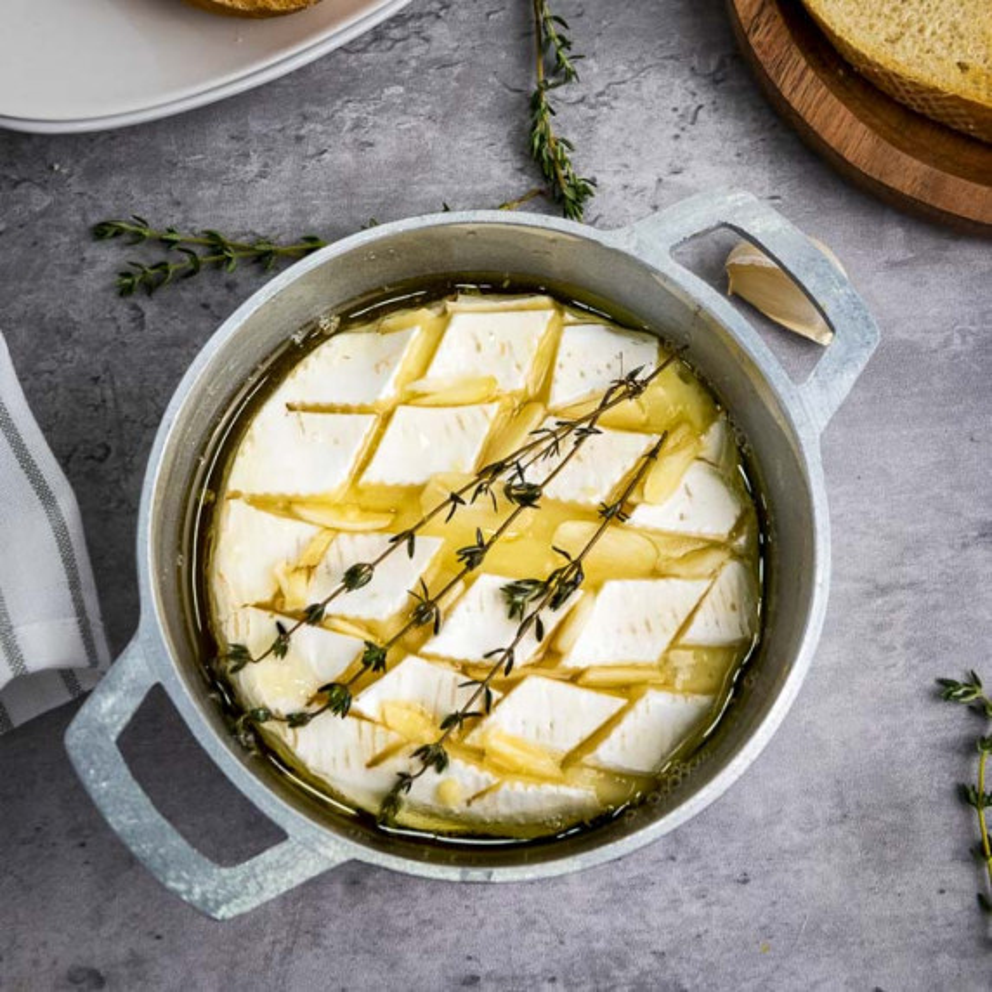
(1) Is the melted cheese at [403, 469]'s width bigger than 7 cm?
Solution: Yes.
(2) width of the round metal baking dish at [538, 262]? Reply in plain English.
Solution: Measured across, the round metal baking dish at [538, 262] comes to 13.4 cm.
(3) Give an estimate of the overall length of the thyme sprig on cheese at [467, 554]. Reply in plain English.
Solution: The true length of the thyme sprig on cheese at [467, 554], not its pixel size, is 11.5 cm.
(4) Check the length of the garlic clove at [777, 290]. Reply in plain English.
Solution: Along its longest axis, the garlic clove at [777, 290] measures 3.0 cm.
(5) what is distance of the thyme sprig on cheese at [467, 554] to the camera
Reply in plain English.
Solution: Along the camera's viewing axis, the thyme sprig on cheese at [467, 554] is 33.5 cm out.
